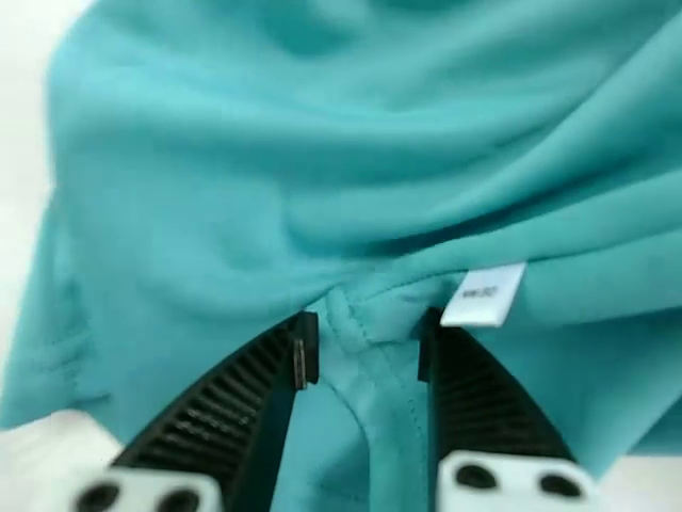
Find out if the spot at pixel (x=20, y=127) is farther than 20 centimeters from the camera
no

In terms of distance from the camera, does the spot at pixel (x=171, y=491) exceed the spot at pixel (x=374, y=395)?
no

nearer the camera? the spot at pixel (x=43, y=96) or the spot at pixel (x=494, y=371)
spot at pixel (x=494, y=371)

For the log: distance between the spot at pixel (x=171, y=491) and the spot at pixel (x=20, y=127)? (in cm)
12.0

